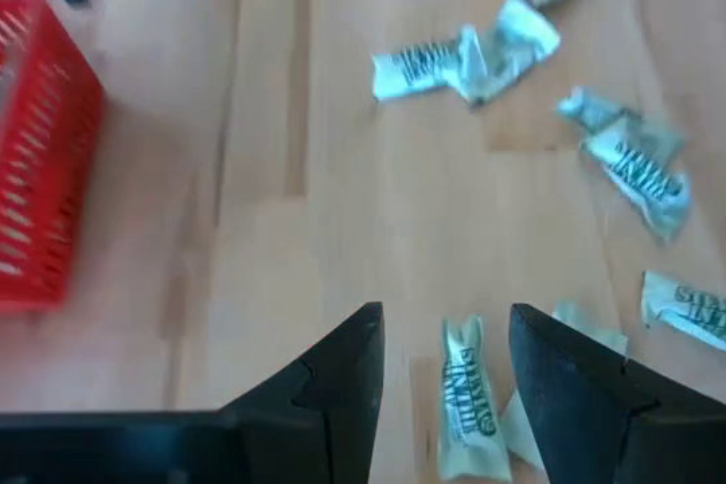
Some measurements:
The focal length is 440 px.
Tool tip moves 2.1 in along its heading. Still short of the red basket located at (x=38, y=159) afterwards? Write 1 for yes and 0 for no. 1
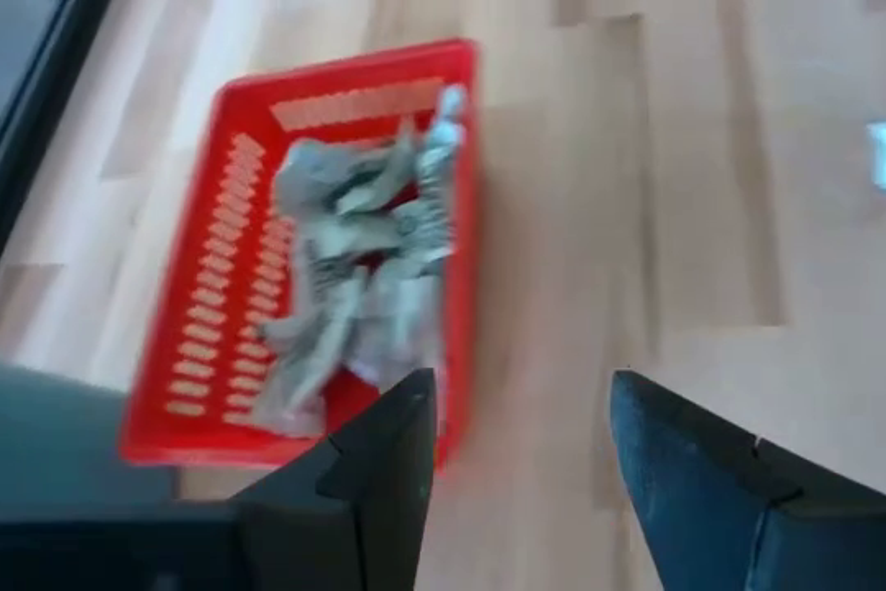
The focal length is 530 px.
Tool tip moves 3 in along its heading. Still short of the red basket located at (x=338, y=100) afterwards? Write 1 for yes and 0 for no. 1
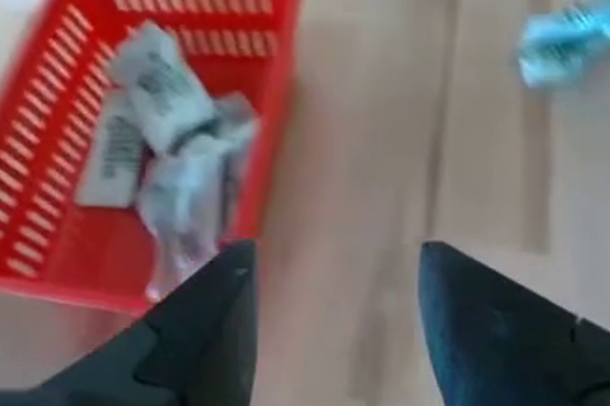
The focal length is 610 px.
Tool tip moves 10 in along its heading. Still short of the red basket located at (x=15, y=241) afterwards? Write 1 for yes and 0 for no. 0
